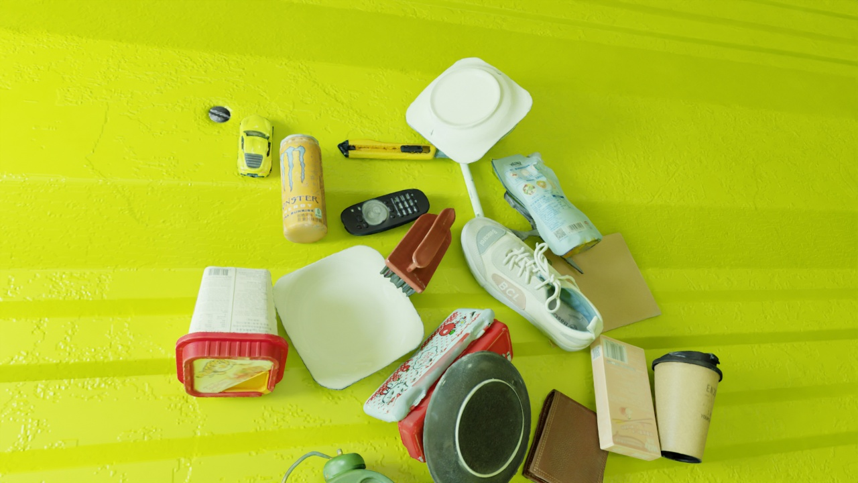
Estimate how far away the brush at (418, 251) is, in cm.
83.1
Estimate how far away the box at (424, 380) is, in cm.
78.0
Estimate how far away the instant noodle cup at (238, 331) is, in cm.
70.5
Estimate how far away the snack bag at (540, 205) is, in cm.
95.5
